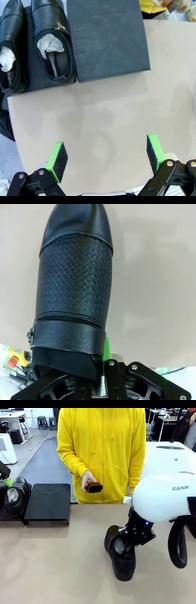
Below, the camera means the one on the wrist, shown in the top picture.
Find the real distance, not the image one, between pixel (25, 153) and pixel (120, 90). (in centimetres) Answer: 38.4 centimetres
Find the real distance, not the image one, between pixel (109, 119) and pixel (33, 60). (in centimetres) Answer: 28.9 centimetres
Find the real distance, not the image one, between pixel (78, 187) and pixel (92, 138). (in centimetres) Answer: 18.7 centimetres
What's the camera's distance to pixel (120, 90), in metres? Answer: 0.469 metres
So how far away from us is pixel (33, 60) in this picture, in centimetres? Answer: 37.8 centimetres
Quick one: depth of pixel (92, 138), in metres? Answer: 0.457 metres
